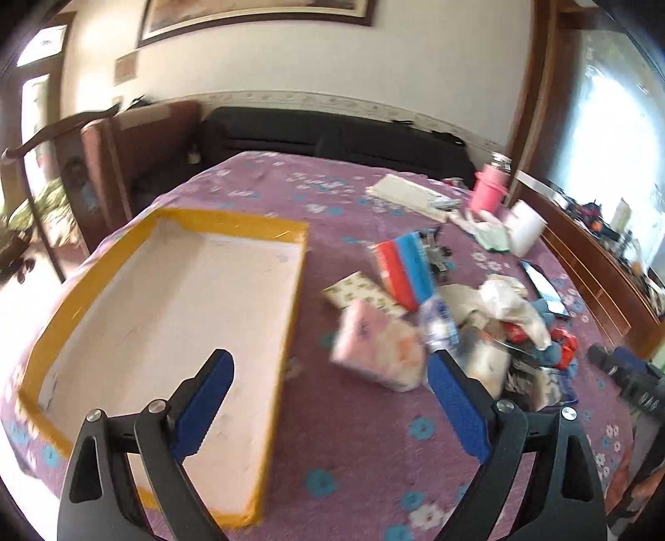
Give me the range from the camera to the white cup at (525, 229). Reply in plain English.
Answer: Close to 16.1 inches.
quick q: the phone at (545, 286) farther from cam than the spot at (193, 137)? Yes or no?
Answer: No
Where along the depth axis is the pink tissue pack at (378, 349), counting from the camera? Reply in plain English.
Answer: Close to 7.4 inches.
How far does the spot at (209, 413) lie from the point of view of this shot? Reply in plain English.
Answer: Approximately 3.1 inches.
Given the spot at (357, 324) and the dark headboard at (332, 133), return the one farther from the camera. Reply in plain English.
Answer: The dark headboard at (332, 133) is more distant.
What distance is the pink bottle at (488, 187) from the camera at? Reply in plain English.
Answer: The pink bottle at (488, 187) sits about 21.2 inches away.
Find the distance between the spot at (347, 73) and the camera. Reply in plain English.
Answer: 50.2 inches or so.
